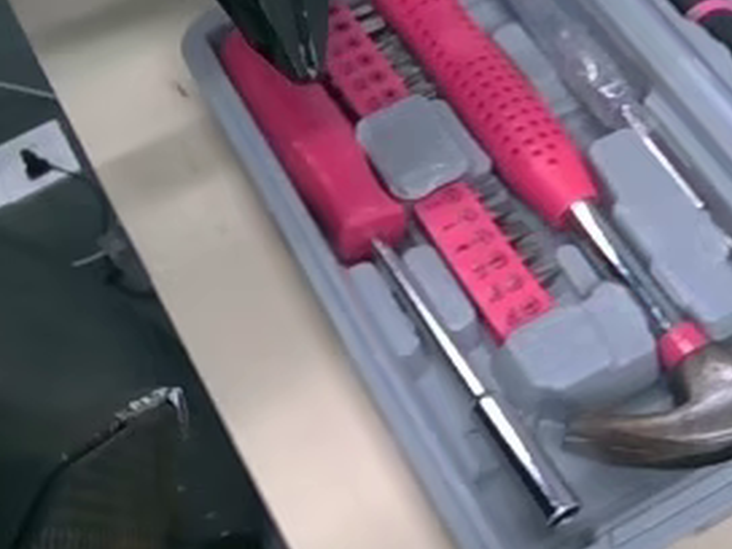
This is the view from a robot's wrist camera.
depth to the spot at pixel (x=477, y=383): 263mm
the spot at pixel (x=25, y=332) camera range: 419mm
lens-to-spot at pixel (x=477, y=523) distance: 241mm
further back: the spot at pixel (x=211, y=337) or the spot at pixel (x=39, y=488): the spot at pixel (x=211, y=337)
